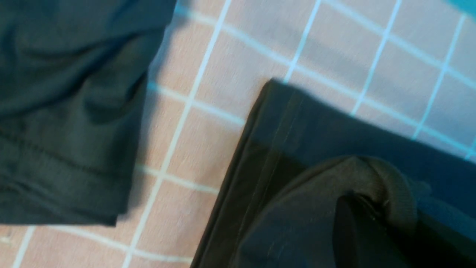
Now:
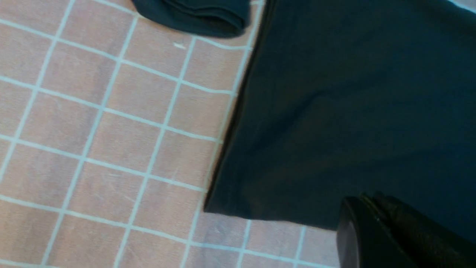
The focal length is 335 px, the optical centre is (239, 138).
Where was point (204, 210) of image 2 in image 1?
out of view
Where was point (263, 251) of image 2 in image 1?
out of view
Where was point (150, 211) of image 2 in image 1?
out of view
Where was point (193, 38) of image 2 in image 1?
[33, 230]
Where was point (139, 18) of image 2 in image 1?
out of view
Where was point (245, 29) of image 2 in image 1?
[130, 211]
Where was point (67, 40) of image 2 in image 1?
out of view
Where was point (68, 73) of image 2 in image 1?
out of view
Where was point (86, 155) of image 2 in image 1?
out of view
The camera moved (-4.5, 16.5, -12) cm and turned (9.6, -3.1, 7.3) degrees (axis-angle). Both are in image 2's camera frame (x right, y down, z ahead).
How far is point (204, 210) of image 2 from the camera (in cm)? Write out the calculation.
Match in image 1: out of view, so can't triangulate
Depth ≈ 26.9 cm
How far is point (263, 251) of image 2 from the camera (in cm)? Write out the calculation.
Match in image 1: out of view, so can't triangulate
Depth ≈ 27.9 cm
